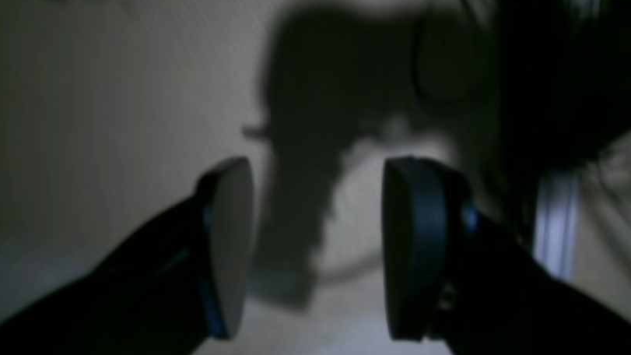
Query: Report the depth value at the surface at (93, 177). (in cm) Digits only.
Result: 27.0
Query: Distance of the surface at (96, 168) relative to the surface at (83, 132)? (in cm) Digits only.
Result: 2.2
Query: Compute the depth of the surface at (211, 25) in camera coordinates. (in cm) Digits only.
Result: 24.6
